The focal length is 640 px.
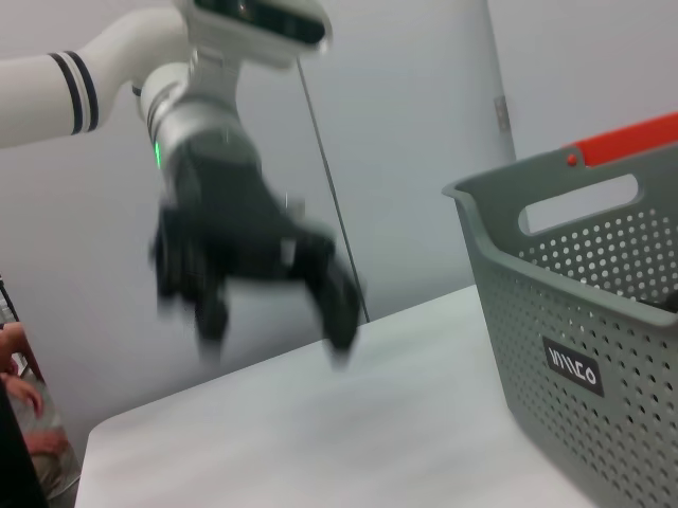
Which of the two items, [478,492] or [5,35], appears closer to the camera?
[478,492]

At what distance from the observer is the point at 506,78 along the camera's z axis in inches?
32.59

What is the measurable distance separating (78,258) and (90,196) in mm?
79

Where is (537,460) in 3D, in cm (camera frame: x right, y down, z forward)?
(14.1, 15.1, 47.5)

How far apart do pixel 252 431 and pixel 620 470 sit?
38.8 cm

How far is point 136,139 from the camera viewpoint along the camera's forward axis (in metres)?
0.784

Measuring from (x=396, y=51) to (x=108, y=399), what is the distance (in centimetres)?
58.2

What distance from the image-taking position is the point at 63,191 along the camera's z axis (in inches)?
30.66

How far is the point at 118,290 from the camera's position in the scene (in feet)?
2.668

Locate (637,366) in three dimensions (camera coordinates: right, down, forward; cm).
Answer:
(13.9, 5.3, 31.0)

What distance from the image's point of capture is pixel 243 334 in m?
0.859

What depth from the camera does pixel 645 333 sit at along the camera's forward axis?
293 millimetres

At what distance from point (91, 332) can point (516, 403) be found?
552mm

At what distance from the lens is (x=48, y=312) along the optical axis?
80.2cm

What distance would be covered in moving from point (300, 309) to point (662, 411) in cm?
60.7

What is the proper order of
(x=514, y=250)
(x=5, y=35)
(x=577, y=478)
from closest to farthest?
(x=577, y=478), (x=514, y=250), (x=5, y=35)

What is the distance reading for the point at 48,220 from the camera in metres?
0.782

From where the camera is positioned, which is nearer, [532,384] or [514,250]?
[532,384]

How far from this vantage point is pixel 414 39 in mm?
824

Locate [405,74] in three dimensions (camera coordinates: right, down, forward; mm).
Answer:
(77, -235, 833)

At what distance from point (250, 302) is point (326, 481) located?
364mm

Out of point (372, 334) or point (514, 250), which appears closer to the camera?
point (514, 250)

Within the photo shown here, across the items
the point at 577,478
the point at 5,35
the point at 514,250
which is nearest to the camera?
the point at 577,478
